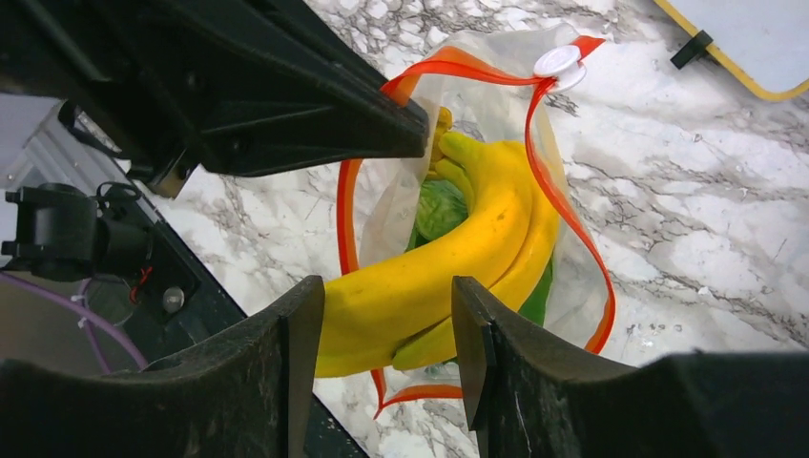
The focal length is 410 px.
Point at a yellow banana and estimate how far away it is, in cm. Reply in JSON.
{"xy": [385, 300], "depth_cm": 15.7}
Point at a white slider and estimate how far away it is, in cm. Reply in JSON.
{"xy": [560, 66], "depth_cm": 14.0}
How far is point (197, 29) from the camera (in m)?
0.113
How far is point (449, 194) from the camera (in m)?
0.217
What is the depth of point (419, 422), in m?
0.383
